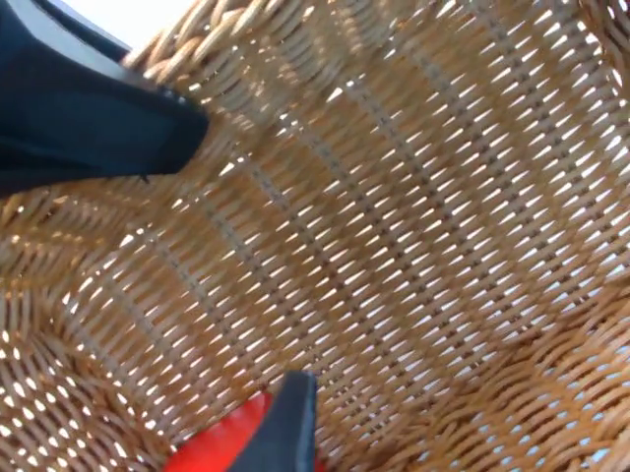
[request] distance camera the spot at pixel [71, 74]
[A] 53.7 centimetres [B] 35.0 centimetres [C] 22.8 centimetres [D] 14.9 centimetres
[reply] [D]
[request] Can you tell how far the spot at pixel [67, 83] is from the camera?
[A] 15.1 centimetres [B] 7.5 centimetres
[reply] [A]
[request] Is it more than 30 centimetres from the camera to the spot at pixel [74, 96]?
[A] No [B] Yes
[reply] [A]
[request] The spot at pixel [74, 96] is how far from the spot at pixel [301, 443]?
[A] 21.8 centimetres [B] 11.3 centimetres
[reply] [B]
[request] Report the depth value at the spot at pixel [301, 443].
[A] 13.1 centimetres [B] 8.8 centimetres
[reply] [B]
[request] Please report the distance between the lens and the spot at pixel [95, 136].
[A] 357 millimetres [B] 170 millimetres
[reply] [B]
